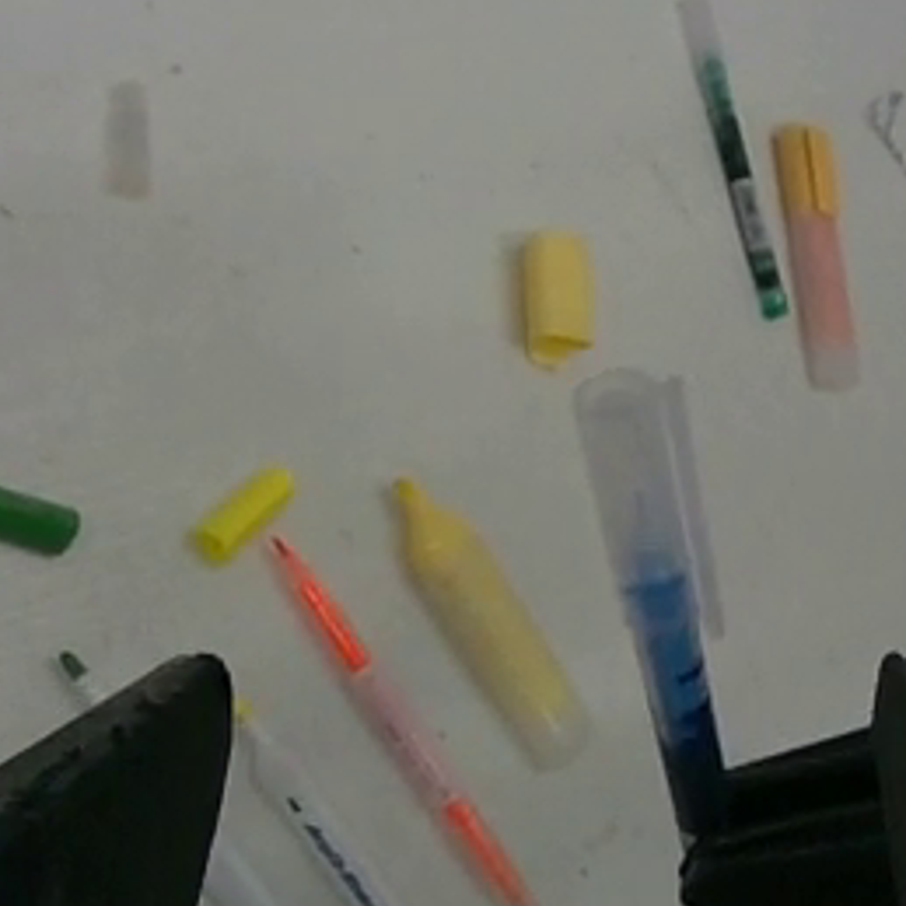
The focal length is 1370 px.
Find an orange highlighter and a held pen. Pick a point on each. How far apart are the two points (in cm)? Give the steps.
Orange highlighter: at (813, 250), depth ≈ 58.8 cm
Held pen: at (673, 680), depth ≈ 20.2 cm
Offset in the image plane ≈ 13.7 cm
Depth offset = 58.8 - 20.2 = 38.6 cm
Total distance = √(offset in the image plane² + depth offset²) = √(13.7² + 38.6²) = 41.0 cm
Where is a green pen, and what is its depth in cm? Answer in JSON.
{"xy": [732, 155], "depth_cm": 57.1}
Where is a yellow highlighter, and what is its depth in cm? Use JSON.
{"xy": [484, 617], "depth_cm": 42.2}
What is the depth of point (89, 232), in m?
0.372
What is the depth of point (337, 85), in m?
0.443
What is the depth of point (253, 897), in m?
0.353
